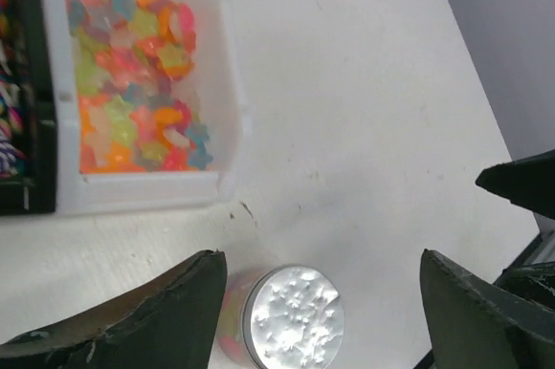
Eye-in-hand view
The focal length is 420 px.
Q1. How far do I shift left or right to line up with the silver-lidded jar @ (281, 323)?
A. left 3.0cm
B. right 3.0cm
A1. A.

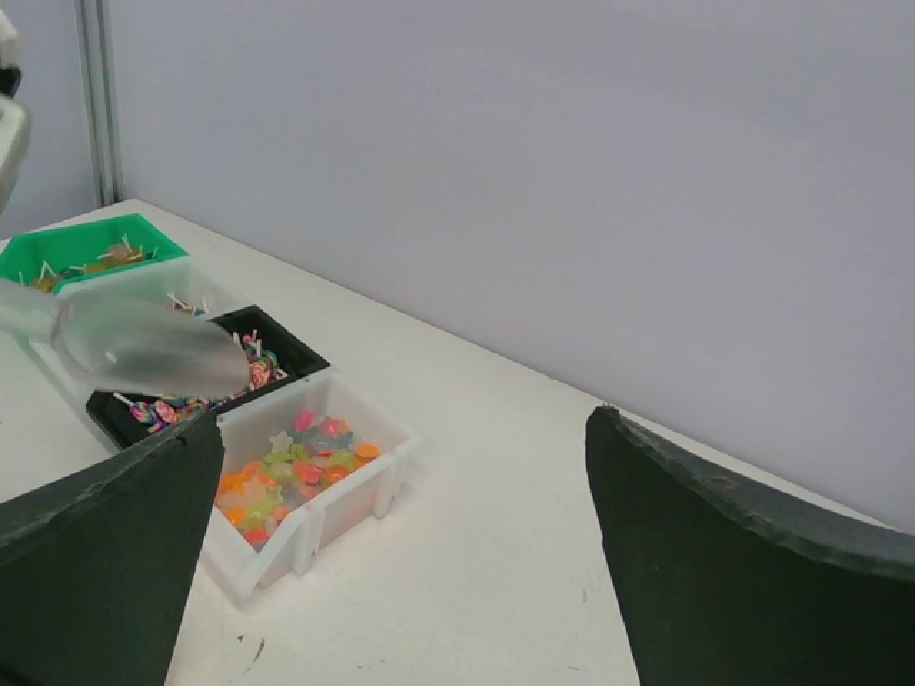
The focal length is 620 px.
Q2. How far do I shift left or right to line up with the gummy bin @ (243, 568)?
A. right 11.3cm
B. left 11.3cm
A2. B.

